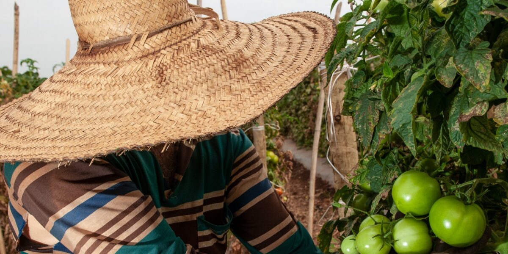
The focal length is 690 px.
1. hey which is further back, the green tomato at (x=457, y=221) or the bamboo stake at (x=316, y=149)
the bamboo stake
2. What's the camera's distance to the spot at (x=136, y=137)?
roughly 107.8 cm
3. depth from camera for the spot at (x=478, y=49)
roughly 86.9 cm
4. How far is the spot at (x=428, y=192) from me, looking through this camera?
roughly 97.7 cm
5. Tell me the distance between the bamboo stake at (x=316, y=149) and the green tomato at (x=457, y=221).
roughly 146.2 cm
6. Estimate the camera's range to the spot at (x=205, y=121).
roughly 109.1 cm
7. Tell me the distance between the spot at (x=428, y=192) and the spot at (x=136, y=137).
roughly 44.8 cm
